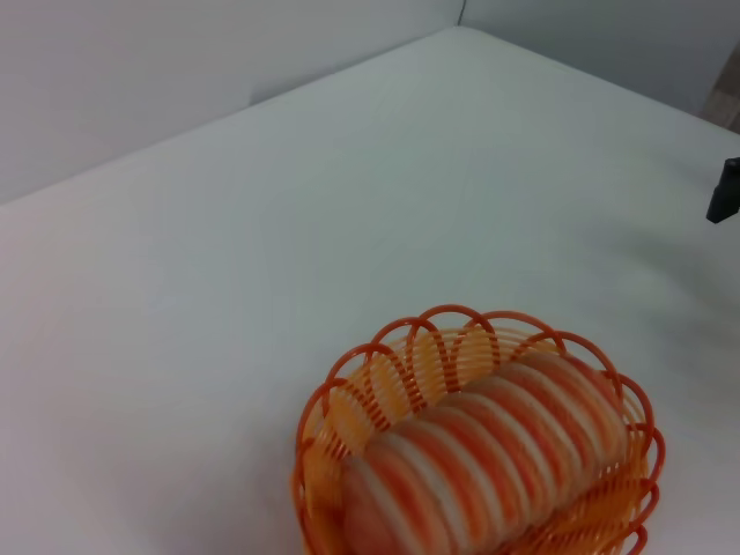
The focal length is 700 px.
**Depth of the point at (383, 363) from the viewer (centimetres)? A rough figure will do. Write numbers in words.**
thirty-one centimetres

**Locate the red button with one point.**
no red button visible

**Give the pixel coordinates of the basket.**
(348, 405)

